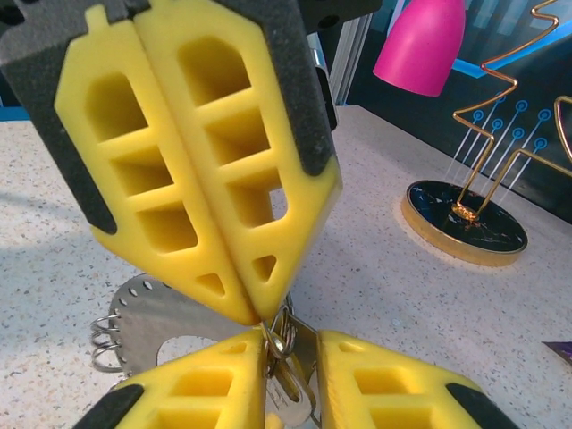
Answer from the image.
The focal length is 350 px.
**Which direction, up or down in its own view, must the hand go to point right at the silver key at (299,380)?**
Down.

